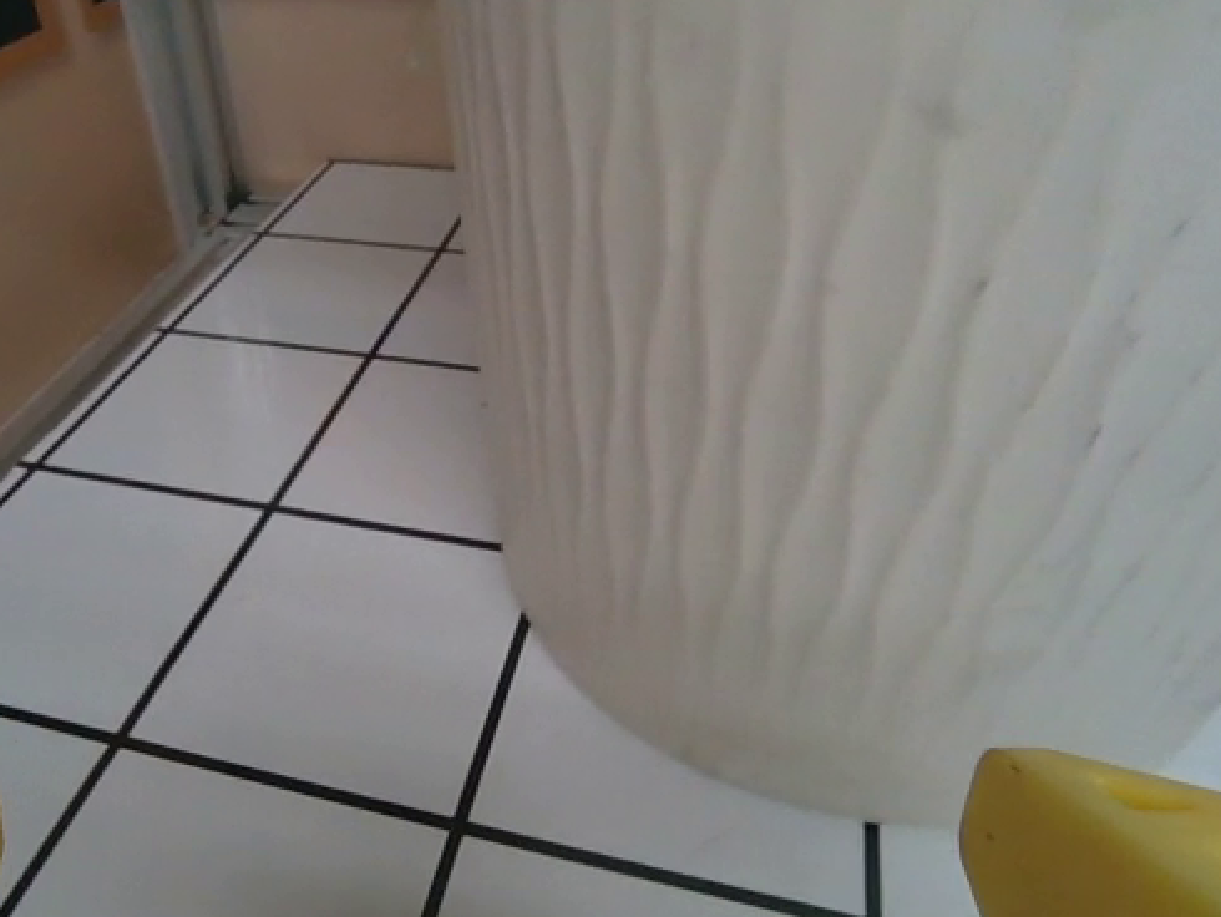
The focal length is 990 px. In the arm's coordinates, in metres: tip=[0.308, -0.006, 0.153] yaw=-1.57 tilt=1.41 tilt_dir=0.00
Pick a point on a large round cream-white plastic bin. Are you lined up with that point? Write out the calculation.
Large round cream-white plastic bin: pixel (848, 305)
Spot straight below the gripper: below the picture
Error right in the picture ≈ 0.056 m
Error up in the picture ≈ 0.075 m
Picture right, in the arm's axes = (cos(yaw), sin(yaw)) = (cos(-1.57), sin(-1.57)) = (0.001, -1.000)
Picture up, in the arm's axes = (-sin(yaw), cos(yaw)) = (1.000, 0.001)
Move = error right × picture right + error up × picture up = 0.056 × (0.001, -1.000) + 0.075 × (1.000, 0.001) = (0.075, -0.056) m
Target = tip + move = (0.308, -0.006) + (0.075, -0.056) = (0.383, -0.062) m
Distance to move = √(0.075² + (-0.056)²) = 0.094 m
Lined up (within 0.02 m)? 0.094 ≥ 0.02, so no
